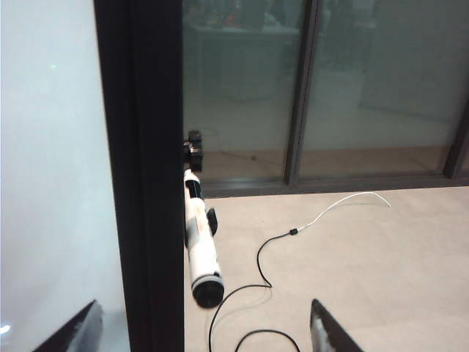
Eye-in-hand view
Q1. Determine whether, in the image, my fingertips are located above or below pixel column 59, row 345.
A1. above

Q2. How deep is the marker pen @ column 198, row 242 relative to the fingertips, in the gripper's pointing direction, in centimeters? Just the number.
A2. 7.5

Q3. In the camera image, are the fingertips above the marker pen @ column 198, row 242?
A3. no

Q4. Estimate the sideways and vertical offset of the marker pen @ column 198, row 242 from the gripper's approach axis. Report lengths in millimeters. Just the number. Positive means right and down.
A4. [-15, 46]

